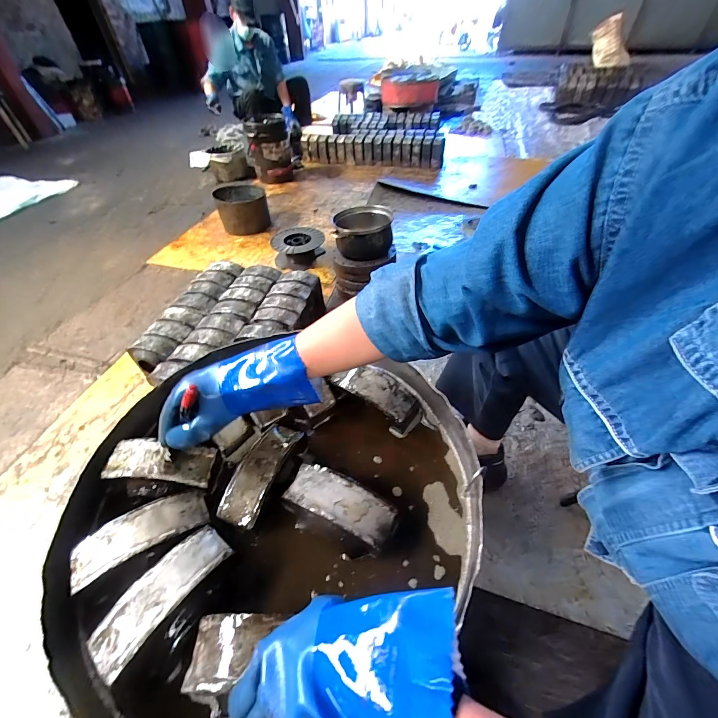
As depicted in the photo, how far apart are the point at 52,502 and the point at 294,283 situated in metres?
0.919

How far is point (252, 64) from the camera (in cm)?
210.3

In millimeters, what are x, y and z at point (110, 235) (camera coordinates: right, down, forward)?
(-1375, -681, 1821)

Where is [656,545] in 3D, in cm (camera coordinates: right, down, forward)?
(22.8, 14.3, 25.2)

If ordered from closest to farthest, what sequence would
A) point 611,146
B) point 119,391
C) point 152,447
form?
point 611,146 → point 152,447 → point 119,391

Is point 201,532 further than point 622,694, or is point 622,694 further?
point 201,532

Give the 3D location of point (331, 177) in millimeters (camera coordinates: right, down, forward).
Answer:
(-185, -1202, 2181)

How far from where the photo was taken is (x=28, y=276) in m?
1.601

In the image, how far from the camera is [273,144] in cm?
191.7

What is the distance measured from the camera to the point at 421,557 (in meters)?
0.451

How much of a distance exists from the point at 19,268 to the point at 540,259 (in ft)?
7.719

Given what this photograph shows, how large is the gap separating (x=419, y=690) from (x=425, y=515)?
0.264m

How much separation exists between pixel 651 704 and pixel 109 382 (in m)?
1.410

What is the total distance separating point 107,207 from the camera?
2.033 m

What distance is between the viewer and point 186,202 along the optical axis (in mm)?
2074

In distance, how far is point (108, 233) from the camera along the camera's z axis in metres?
1.843

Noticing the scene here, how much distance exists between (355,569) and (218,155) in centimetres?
243.7

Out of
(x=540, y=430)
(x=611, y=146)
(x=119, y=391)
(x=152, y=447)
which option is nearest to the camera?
(x=611, y=146)

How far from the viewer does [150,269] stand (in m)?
1.578

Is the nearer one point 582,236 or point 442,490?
point 582,236

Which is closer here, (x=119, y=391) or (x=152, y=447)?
(x=152, y=447)

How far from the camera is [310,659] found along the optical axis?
265 mm

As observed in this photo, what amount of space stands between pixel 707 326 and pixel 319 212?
1.917 meters
